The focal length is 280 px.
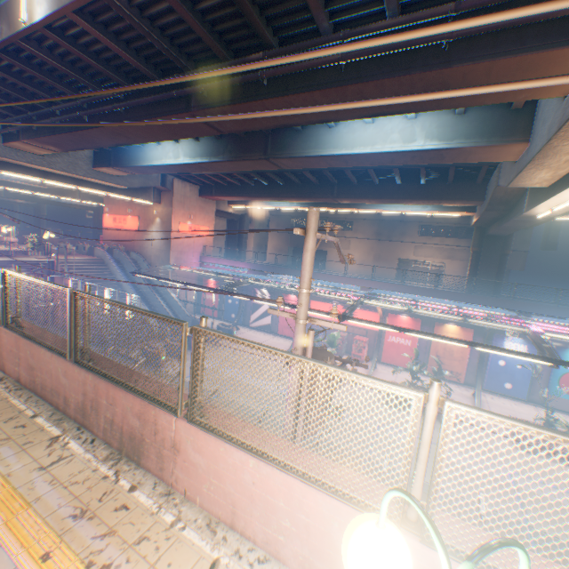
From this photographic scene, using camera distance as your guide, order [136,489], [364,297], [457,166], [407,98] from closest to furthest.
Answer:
[407,98]
[136,489]
[364,297]
[457,166]

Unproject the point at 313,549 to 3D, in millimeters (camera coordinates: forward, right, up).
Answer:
(2744, 279, -2560)

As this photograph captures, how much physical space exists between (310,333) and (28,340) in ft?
17.4

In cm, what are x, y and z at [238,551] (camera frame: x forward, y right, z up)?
(301, -49, -283)

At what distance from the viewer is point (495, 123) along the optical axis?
422 inches

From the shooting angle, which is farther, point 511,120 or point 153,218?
point 153,218

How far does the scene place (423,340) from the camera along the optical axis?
23.2 meters

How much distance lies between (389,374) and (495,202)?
14.2m

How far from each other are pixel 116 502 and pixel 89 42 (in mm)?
13540

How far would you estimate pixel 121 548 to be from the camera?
9.68ft

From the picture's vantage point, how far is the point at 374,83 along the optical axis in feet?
25.1

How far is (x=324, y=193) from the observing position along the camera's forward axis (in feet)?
84.0

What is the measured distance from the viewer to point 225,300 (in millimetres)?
32562

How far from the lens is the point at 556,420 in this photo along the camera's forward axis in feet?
50.2

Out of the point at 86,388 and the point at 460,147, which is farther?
the point at 460,147

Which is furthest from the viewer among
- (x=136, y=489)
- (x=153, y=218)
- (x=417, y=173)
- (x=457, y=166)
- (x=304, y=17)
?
(x=153, y=218)

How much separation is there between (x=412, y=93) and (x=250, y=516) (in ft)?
33.0

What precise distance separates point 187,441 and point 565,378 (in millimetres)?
25918

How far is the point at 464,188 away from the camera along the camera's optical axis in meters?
20.6

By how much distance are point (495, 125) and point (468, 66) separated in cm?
557

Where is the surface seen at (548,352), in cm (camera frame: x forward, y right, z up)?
(952, 882, -228)

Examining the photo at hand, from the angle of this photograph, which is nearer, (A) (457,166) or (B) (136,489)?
(B) (136,489)

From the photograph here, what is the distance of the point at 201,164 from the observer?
18.1 meters
